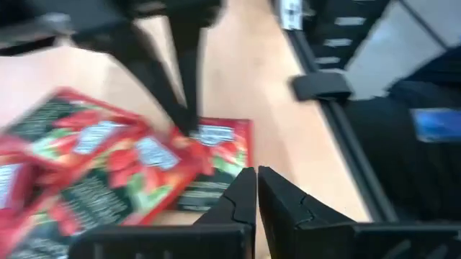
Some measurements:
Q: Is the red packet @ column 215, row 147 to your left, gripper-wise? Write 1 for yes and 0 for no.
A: 1
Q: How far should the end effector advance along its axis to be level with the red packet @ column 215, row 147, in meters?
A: The red packet @ column 215, row 147: 0.066 meters.
